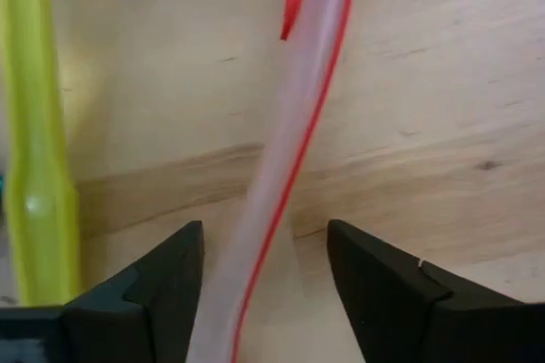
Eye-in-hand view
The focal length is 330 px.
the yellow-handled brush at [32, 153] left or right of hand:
left
